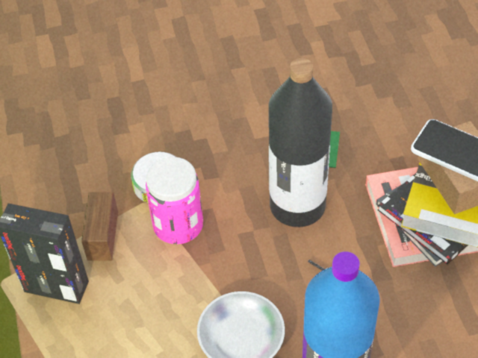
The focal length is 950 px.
Estimate how far from the lens the bowl near column 240, row 327 is.
(A) 1.36 m (B) 2.99 m
Answer: A
At what distance from the camera does the box near column 44, row 253 appear?
(A) 2.51 m (B) 1.30 m (C) 4.84 m
Answer: B
Is the spot at column 71, row 57 farther from the camera than the bottle near column 340, row 311, or is it the other way around?
(A) the spot at column 71, row 57 (B) the bottle near column 340, row 311
Answer: A
Does the spot at column 470, row 195 fall at a range of less than 2 m from the camera?
(A) Yes (B) No
Answer: A
